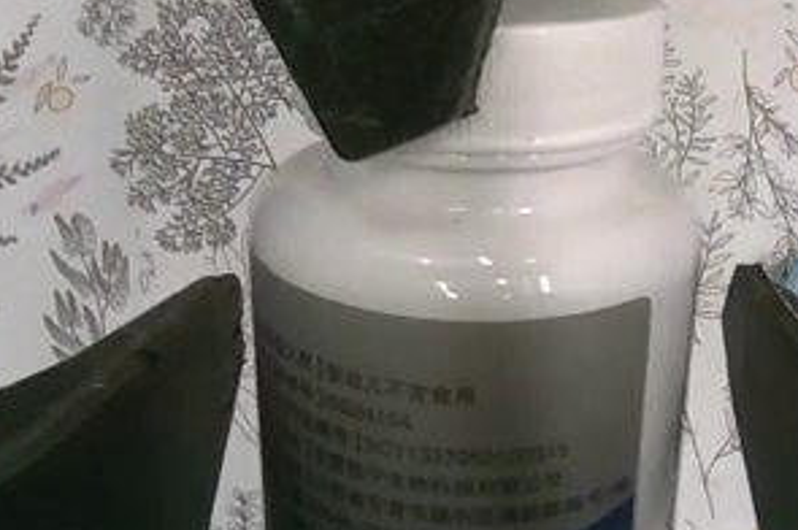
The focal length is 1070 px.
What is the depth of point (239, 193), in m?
0.312
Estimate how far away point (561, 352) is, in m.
0.099
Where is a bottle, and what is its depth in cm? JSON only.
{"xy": [477, 293], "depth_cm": 9.7}
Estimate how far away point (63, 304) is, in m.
0.301
